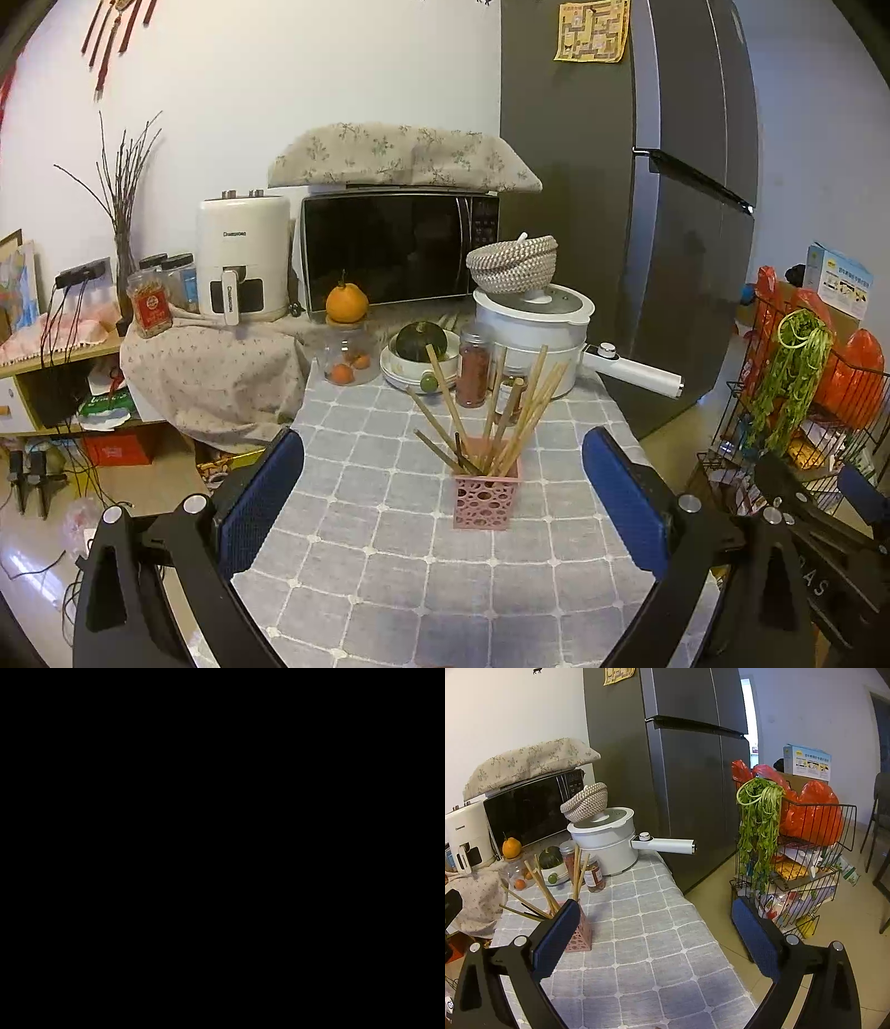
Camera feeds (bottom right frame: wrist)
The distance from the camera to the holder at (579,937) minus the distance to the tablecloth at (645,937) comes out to -0.058m.
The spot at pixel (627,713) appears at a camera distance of 0.628m.
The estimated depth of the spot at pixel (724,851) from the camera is 1.132m.
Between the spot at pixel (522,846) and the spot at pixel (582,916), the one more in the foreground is the spot at pixel (582,916).
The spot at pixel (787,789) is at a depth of 0.330m.
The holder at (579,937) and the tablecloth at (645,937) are 0.146m apart.
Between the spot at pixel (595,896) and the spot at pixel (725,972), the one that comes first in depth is the spot at pixel (725,972).
